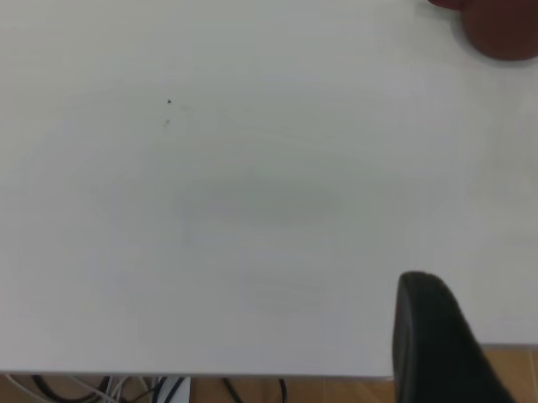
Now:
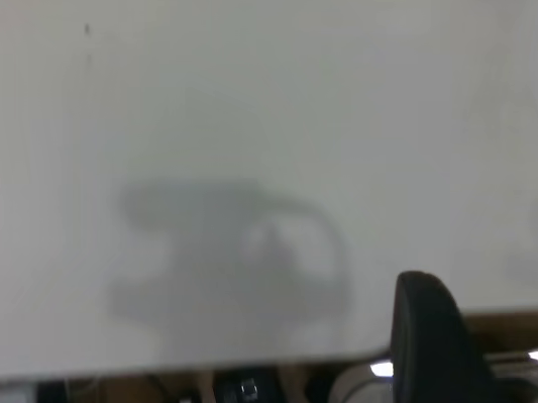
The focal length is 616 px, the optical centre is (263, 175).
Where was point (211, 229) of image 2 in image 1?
[256, 254]
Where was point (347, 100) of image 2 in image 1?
[378, 160]
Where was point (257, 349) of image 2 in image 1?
[291, 365]
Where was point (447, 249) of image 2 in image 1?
[470, 287]
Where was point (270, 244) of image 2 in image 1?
[307, 271]
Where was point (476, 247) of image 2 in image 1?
[498, 287]
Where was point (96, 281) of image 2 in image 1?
[150, 291]
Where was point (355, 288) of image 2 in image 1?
[385, 315]
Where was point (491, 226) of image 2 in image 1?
[509, 269]
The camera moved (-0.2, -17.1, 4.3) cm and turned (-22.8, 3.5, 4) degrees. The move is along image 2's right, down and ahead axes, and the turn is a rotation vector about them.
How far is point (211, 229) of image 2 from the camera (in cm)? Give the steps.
Match in image 1: (256, 254)
Lens distortion: small
Without the rotation = (256, 254) rotated by (22.8, -3.5, -4) degrees = (214, 6)
Parallax in y = 6 - 229 = -223 px
Pixels from centre = 6 - 175 = -169 px
Depth = (focal length × move down - pixels from centre × move ahead) / parallax = (616 × (-17.1) - (-169) × 4.3) / (-223) = (-10533.6 - (-726.7)) / (-223) = -9806.9 / (-223) = 44.0 cm
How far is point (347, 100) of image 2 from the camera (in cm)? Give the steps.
Match in image 1: (378, 160)
Lens distortion: small
Without the rotation = (378, 160) rotated by (22.8, -3.5, -4) degrees = (338, -108)
Parallax in y = -108 - 100 = -208 px
Pixels from centre = -108 - 175 = -283 px
Depth = (focal length × move down - pixels from centre × move ahead) / parallax = (616 × (-17.1) - (-283) × 4.3) / (-208) = (-10533.6 - (-1216.9)) / (-208) = -9316.7 / (-208) = 44.8 cm
